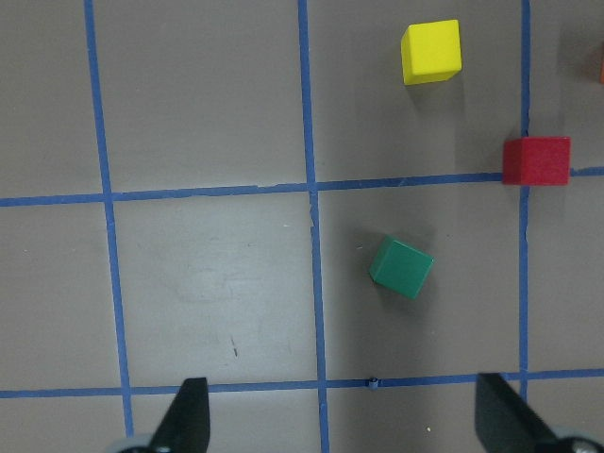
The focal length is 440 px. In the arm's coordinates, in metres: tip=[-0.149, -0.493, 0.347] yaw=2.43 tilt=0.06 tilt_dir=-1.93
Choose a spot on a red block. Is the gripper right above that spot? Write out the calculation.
Red block: at (535, 160)
Where the gripper would land: (323, 259)
Gap right in the image ≈ 0.217 m
Gap up in the image ≈ 0.104 m
Image right, in the arm's axes = (cos(yaw), sin(yaw)) = (cos(2.43), sin(2.43)) = (-0.757, 0.653)
Image up, in the arm's axes = (-sin(yaw), cos(yaw)) = (-0.653, -0.757)
Move = gap right × image right + gap up × image up = 0.217 × (-0.757, 0.653) + 0.104 × (-0.653, -0.757) = (-0.232, 0.063) m
New position = tip + move = (-0.149, -0.493) + (-0.232, 0.063) = (-0.381, -0.430) m
Length of the move = √((-0.232)² + 0.063²) = 0.240 m
Lined up (within 0.02 m)? 0.240 ≥ 0.02, so no
